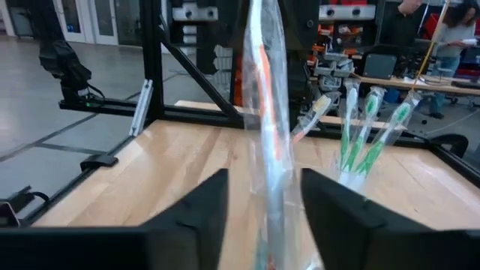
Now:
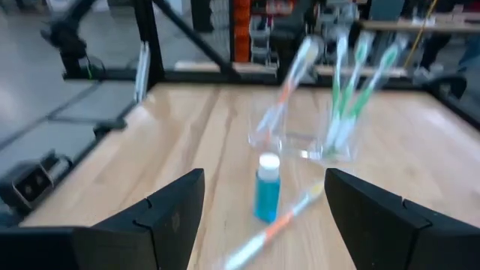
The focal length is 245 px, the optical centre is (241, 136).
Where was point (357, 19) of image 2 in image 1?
[352, 74]
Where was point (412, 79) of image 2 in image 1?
[414, 135]
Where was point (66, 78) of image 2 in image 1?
[62, 107]
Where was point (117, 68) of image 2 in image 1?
[116, 102]
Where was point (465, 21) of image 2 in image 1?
[453, 83]
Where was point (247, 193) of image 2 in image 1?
[246, 251]
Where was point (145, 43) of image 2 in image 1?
[149, 79]
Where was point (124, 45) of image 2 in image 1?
[127, 79]
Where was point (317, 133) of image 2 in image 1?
hidden
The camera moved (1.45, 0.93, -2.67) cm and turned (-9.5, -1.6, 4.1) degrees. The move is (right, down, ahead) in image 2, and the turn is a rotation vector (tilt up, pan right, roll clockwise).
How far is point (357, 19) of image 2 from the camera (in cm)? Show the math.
In image 1: (352, 74)
Lens distortion: small
With the camera's turn undone = (352, 74) rotated by (9.5, 1.6, -4.1) degrees = (361, 18)
Disparity in x = 361 − 357 = 4 px, too small to triangulate
Depth by eye ≈ 186.1 cm
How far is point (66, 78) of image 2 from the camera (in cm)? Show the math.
In image 1: (62, 107)
Lens distortion: small
With the camera's turn undone = (62, 107) rotated by (9.5, 1.6, -4.1) degrees = (64, 79)
Disparity in x = 64 − 66 = -2 px, too small to triangulate
Depth by eye ≈ 68.2 cm
